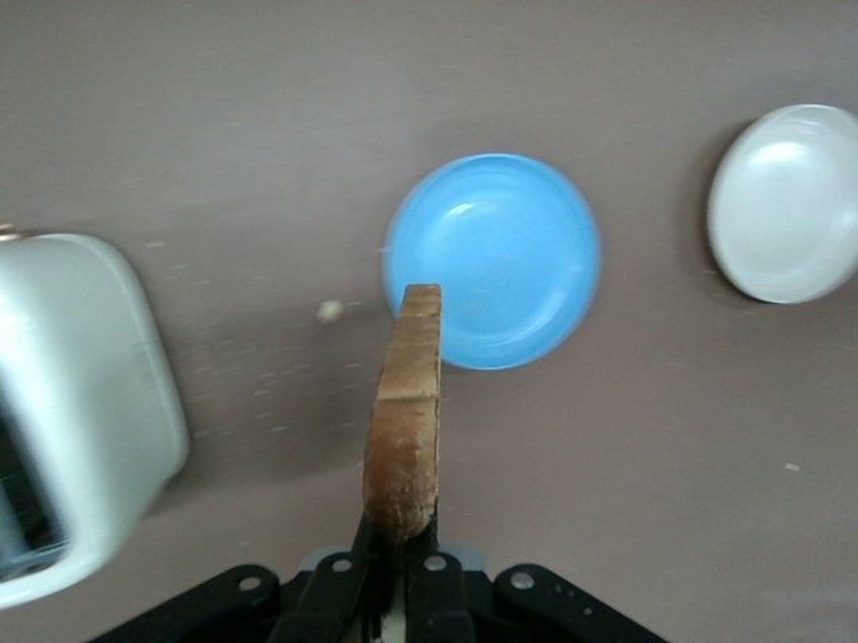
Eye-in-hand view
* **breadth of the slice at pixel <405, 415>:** 0.8 inches
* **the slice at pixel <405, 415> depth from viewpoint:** 5.9 inches
